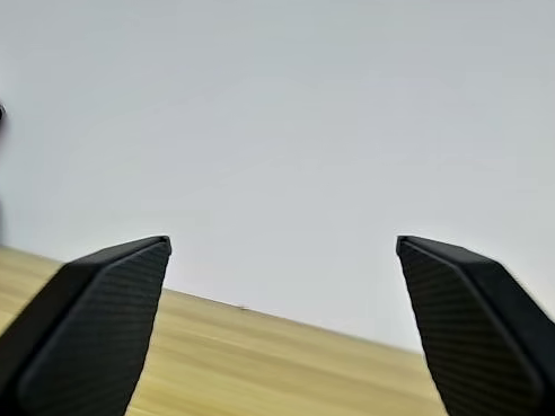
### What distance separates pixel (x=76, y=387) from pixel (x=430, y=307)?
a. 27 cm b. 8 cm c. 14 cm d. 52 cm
b.

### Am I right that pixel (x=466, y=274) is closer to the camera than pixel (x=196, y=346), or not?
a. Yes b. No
a.

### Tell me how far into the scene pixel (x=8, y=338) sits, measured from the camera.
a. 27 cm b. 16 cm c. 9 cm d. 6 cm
d.

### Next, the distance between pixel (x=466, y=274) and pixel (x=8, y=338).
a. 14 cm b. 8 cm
b.

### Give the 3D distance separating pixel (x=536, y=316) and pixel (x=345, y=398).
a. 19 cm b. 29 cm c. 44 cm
c.

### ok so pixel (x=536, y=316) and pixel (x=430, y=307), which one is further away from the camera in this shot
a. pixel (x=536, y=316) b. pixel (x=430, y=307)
b.

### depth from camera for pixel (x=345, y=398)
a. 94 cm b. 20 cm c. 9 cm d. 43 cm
d.

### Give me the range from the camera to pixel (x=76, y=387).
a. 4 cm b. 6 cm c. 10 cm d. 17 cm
b.

